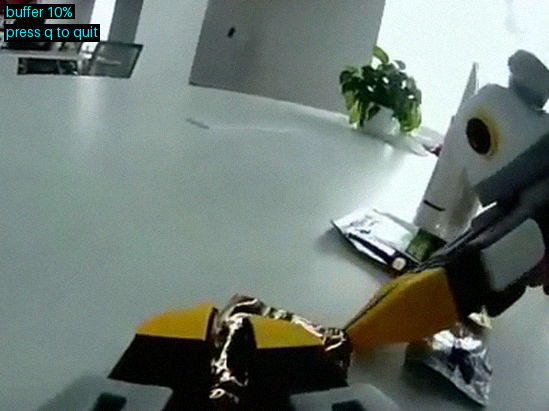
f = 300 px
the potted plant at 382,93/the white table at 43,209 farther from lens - The potted plant.
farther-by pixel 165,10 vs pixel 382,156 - 1543 mm.
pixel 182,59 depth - 2633 mm.
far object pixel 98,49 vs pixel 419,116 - Pixel 98,49.
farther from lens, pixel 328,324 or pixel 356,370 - Pixel 328,324.
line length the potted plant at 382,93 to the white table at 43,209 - 1149 mm.
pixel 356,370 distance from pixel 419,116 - 1211 mm.
